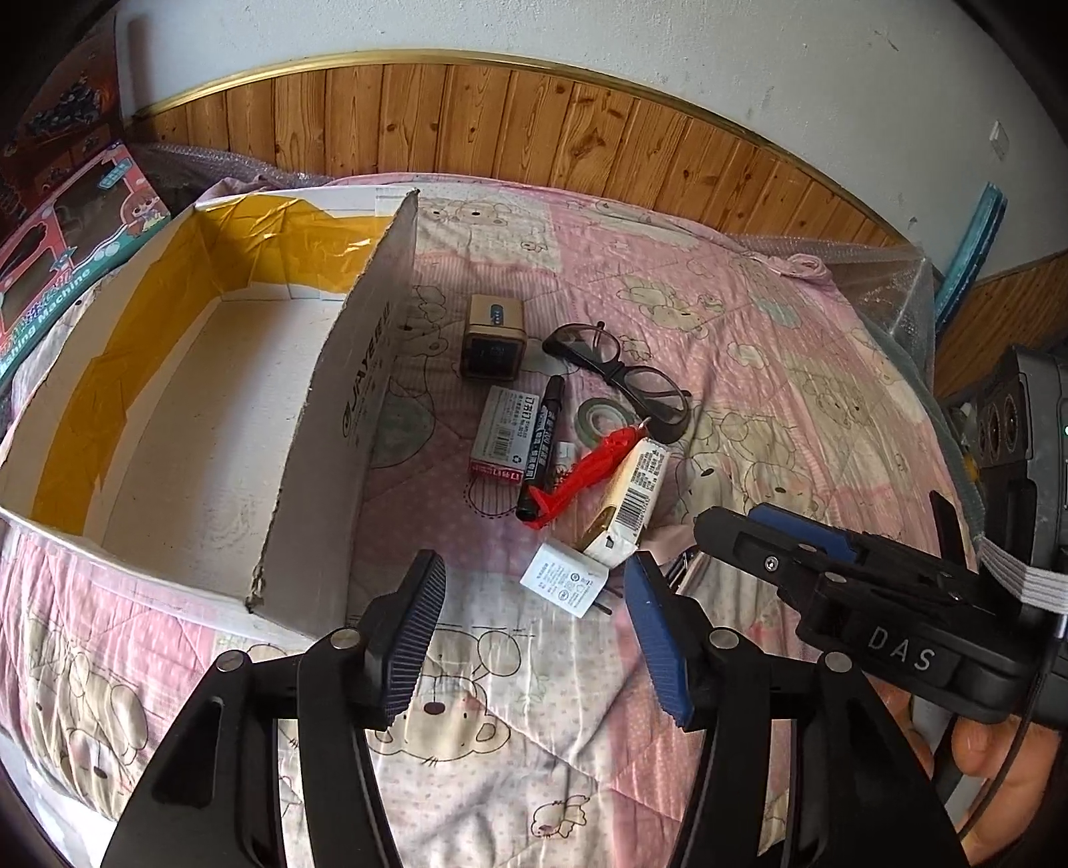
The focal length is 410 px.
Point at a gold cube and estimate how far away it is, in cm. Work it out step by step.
Position in the image: (492, 338)
Edges: (463, 336), (526, 343)
Apparent size = √((526 − 463)² + (343 − 336)²) = 63 px
Real size ≈ 4.7 cm
Distance = focal length × real size ÷ apparent size = 410 × 4.7 ÷ 63 = 30.6 cm
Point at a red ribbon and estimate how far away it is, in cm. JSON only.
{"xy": [588, 478], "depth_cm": 26.1}
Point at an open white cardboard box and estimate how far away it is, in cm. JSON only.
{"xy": [348, 414], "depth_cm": 19.1}
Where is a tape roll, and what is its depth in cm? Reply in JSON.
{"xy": [601, 418], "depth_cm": 32.0}
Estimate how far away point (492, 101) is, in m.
0.429
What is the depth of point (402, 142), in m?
0.469
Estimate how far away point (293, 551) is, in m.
0.124
